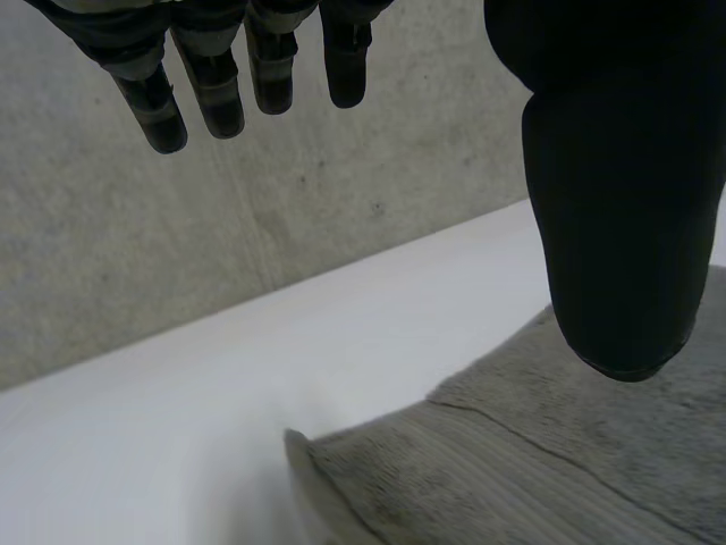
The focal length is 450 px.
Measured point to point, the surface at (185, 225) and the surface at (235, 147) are 0.134 meters apart.
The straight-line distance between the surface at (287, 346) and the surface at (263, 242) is 0.226 meters.
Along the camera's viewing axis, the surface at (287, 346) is 0.513 meters out.
